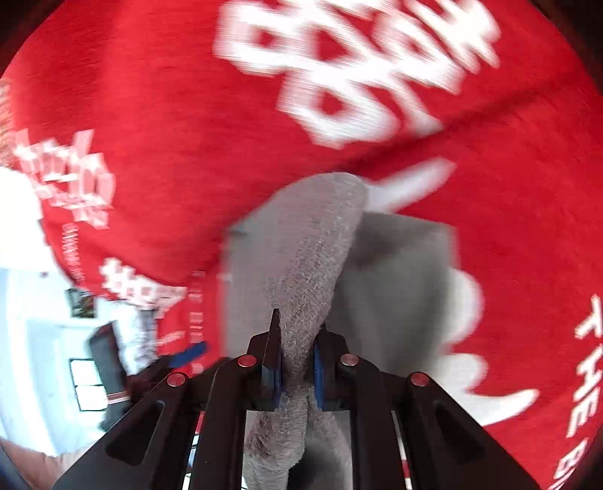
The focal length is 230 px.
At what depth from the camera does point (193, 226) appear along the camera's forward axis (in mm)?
277

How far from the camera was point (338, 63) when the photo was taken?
11.6cm

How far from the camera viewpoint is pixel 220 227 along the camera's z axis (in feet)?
0.911

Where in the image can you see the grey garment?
(317, 241)

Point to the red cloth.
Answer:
[151,113]

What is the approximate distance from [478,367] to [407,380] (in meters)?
0.112

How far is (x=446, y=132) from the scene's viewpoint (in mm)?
158

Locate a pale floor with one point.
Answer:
[33, 320]

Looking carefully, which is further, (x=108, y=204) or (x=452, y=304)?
(x=108, y=204)

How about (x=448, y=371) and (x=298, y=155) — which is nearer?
(x=448, y=371)

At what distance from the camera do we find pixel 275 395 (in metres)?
0.066

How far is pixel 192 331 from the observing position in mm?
578

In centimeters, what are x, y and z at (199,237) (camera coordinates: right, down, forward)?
(-13.5, -2.6, 29.9)

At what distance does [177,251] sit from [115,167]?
17.5cm

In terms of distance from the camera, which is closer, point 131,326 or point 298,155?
point 298,155

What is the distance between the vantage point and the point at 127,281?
1.965 feet

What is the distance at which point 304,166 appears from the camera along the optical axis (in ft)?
0.615

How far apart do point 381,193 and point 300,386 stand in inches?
7.19

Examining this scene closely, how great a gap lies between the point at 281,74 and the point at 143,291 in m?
0.773

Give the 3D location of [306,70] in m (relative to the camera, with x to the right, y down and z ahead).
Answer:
(0.006, -0.129, 0.123)
